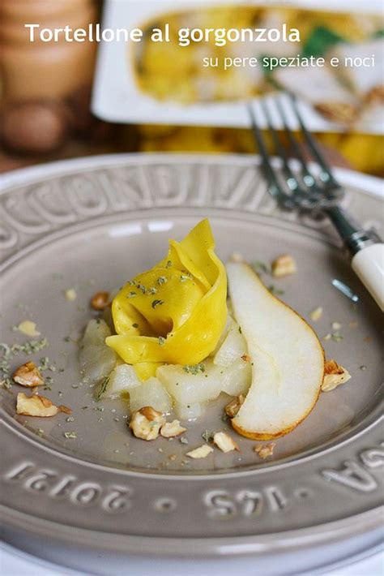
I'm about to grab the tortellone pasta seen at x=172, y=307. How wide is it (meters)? Somewhere near 0.045 m.
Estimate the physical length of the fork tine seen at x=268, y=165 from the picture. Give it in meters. 0.062 m end to end.
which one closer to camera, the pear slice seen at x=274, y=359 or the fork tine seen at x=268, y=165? The pear slice sits closer.
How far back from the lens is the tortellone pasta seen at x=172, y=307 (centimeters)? 49.1 cm from the camera.
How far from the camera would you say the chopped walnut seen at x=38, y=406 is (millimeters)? 474 mm.
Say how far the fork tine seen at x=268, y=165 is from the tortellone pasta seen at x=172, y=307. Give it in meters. They're about 0.182 m apart.
